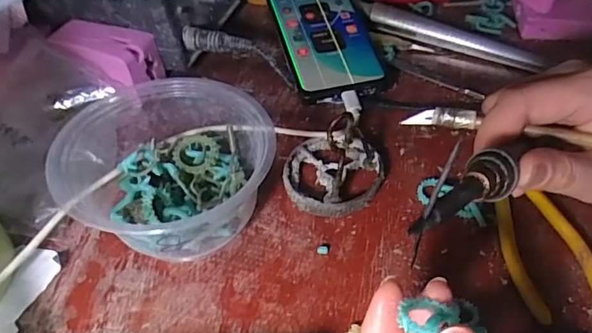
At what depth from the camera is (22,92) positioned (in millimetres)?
362

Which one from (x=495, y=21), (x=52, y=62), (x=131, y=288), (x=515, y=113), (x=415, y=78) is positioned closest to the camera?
(x=515, y=113)

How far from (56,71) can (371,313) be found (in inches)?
11.84

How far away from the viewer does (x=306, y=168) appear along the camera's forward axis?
336 millimetres

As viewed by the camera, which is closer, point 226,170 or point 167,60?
point 226,170

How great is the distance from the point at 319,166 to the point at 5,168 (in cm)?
20.2

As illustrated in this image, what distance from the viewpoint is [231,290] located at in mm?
275

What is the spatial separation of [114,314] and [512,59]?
1.223ft

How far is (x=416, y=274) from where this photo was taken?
0.271 meters

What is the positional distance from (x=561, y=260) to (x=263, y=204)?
0.650ft

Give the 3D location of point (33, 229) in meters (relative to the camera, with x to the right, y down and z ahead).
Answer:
(-0.156, 0.039, 0.307)

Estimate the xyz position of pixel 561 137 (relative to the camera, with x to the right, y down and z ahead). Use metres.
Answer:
(0.136, -0.015, 0.221)

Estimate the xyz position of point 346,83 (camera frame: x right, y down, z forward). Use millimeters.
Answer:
(42, -66, 374)

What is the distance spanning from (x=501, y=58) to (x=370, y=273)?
10.05 inches

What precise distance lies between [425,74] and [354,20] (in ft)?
0.261

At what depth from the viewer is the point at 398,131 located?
0.357m

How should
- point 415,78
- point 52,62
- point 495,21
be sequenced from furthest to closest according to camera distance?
point 495,21
point 415,78
point 52,62

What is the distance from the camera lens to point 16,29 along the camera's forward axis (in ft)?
1.223

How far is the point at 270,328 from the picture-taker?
0.843 feet

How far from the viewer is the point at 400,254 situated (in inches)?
11.14

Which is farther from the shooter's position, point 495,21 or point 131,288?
point 495,21

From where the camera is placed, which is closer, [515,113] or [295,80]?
[515,113]

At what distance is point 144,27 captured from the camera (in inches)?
14.76
